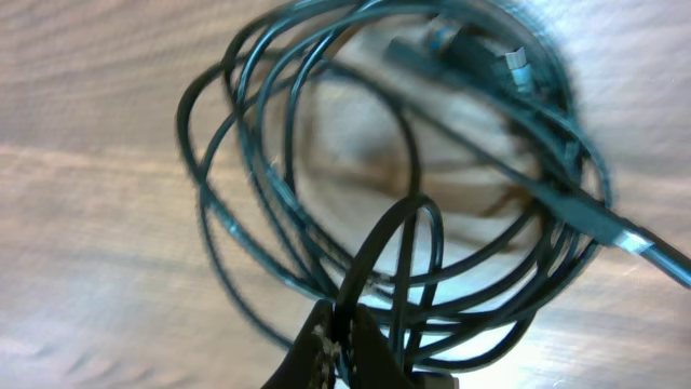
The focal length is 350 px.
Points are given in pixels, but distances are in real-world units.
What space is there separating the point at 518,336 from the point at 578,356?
0.037 m

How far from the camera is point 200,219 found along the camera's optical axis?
8.43 inches

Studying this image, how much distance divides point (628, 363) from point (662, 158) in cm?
10.6

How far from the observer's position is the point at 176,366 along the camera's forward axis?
0.254m

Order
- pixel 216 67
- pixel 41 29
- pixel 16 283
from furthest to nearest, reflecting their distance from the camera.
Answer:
pixel 16 283 → pixel 41 29 → pixel 216 67

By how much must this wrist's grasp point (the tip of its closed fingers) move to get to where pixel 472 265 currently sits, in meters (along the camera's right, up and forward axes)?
(0.061, 0.000, 0.073)

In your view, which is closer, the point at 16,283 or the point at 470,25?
the point at 470,25

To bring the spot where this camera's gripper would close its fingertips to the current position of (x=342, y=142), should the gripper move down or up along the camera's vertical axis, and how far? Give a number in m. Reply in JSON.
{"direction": "up", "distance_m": 0.061}

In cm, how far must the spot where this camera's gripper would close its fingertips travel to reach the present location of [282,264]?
12.0

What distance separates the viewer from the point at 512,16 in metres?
0.150

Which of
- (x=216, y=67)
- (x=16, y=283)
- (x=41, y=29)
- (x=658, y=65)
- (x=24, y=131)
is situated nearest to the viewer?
(x=658, y=65)

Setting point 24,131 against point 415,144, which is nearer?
point 415,144

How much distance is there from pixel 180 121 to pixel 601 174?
0.700 feet

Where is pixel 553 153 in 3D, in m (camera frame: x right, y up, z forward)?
(0.090, 0.018, 0.151)

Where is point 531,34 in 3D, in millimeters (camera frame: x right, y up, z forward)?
(79, 69, 149)

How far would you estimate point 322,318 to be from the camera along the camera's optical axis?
0.263 ft

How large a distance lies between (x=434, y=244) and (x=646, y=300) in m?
0.105

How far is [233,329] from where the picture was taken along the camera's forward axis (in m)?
0.232

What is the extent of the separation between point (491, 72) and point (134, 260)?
243 mm

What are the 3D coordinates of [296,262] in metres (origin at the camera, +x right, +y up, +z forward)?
(-0.028, -0.037, 0.193)

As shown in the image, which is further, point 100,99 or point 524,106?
point 100,99

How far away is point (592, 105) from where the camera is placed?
15.2cm

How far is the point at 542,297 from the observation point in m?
0.159

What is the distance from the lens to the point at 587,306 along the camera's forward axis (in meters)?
0.175

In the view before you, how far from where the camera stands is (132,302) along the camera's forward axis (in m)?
0.246

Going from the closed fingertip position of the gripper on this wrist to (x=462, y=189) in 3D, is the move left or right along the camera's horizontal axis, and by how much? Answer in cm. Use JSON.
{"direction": "right", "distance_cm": 5.9}

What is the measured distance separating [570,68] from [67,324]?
36.9 centimetres
